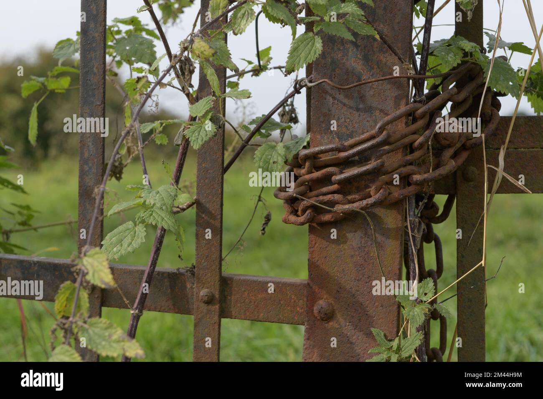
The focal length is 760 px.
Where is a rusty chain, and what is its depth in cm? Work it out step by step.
Location: (383, 142)
Opposite edges: (283, 217), (498, 93)
Apparent size = √((498 - 283)² + (217 - 93)²) = 248 px
Actual size ≈ 36.7 cm
Distance from the camera = focal length · actual size / apparent size = 760 · 36.7 / 248 = 112.5 cm
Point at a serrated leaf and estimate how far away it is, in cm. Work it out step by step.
Location: (108, 339)
Opposite edges: (79, 325), (144, 355)
Apparent size = √((144 - 79)² + (355 - 325)²) = 72 px
Actual size ≈ 9.0 cm
Distance from the camera = focal length · actual size / apparent size = 760 · 9.0 / 72 = 95.0 cm
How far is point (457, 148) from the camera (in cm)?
114.1
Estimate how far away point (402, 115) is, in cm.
108.7
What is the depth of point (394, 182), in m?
1.112
